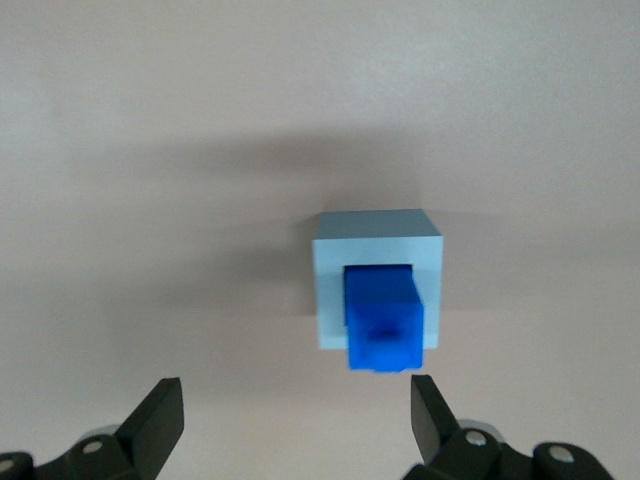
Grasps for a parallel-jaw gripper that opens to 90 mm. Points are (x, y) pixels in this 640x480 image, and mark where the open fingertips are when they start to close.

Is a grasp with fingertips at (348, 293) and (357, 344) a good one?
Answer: No

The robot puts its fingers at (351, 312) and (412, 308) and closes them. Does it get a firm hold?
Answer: No

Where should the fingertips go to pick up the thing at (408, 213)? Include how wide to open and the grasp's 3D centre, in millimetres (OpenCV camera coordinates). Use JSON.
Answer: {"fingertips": [[313, 314], [452, 306]], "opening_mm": 90, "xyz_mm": [37, 45, 250]}

